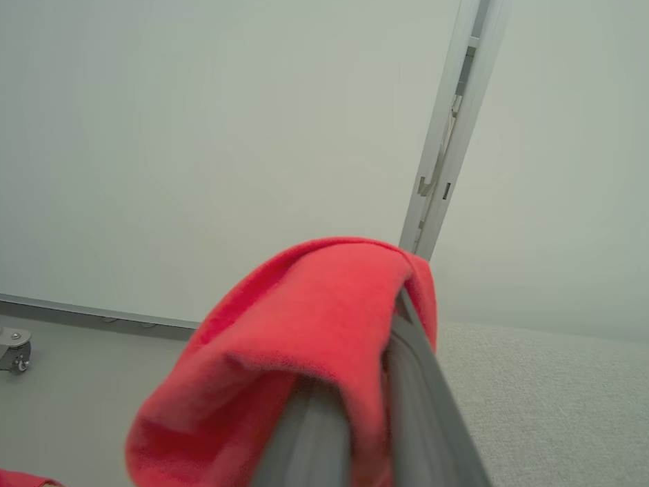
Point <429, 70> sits 580 mm from the camera.
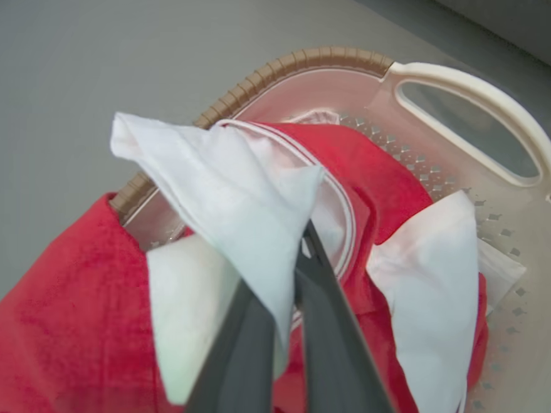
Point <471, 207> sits 185 mm from the camera.
